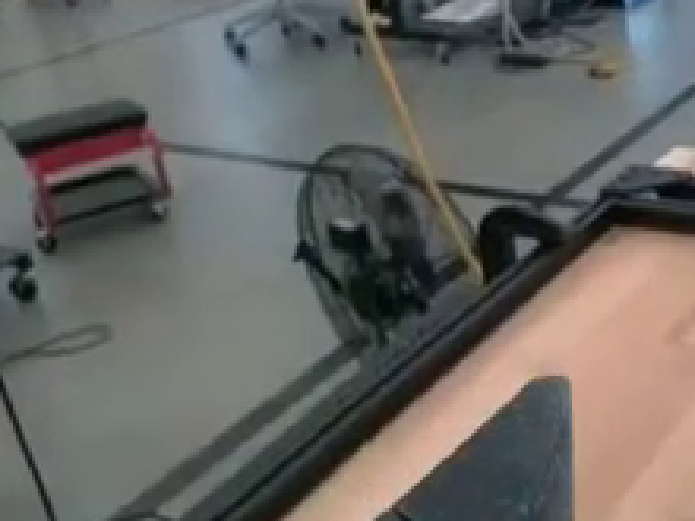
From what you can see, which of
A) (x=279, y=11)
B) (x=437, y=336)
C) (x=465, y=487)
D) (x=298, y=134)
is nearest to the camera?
(x=465, y=487)

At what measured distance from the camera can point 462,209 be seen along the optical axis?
3.267m

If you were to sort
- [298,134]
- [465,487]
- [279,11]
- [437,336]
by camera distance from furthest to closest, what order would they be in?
[279,11] > [298,134] > [437,336] > [465,487]

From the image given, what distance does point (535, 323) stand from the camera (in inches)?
27.71

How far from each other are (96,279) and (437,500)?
3330mm

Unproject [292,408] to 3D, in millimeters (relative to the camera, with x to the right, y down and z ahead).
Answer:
(-109, 333, 2403)

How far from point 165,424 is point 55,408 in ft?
1.067

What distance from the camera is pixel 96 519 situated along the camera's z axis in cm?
219.5

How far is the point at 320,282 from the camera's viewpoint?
7.339ft

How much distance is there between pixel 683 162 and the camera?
891 mm

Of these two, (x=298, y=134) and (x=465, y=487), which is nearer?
(x=465, y=487)

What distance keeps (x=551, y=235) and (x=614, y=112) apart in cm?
326.3

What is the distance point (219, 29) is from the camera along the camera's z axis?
5978 mm

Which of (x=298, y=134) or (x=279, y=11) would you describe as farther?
(x=279, y=11)

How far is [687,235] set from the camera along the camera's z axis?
2.559 ft

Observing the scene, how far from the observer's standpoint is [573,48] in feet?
15.542

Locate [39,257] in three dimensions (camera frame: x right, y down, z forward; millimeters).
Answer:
(-950, -15, 3572)

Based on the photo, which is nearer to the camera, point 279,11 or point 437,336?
point 437,336

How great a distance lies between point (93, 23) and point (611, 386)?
5.930 m

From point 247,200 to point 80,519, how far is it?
1.666 m

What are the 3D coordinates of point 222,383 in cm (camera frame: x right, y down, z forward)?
(-27.8, 29.2, 257.6)

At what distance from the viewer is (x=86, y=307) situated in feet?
10.317

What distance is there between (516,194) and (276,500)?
2852 mm
